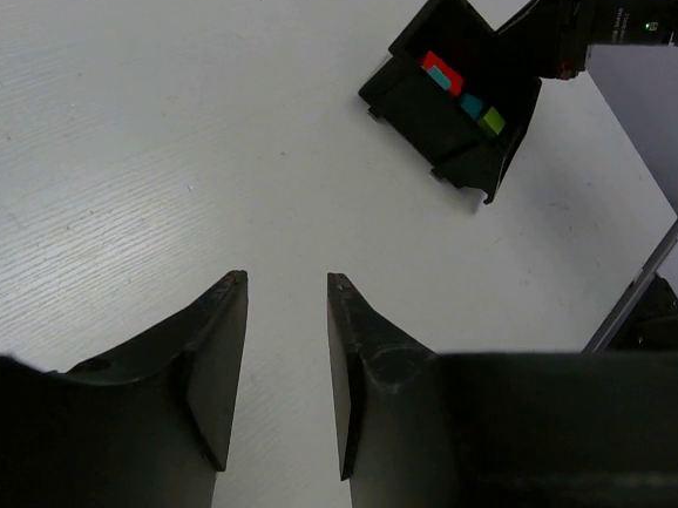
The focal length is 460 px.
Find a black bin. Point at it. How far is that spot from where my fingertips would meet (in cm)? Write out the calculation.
Where the fingertips would meet: at (285, 282), depth ≈ 14.9 cm
Black bin: at (402, 96), depth ≈ 42.4 cm
Forward = object depth - fingertip depth = 42.4 - 14.9 = 27.5 cm
Right of the fingertips ≈ 9.8 cm
Down from the fingertips ≈ -14.0 cm
Total distance = √(forward² + right² + down²) = √(27.5² + 9.8² + (-14.0)²) = 32.4 cm
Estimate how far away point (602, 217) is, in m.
0.584
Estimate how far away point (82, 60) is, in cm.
34.9
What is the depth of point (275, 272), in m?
0.371
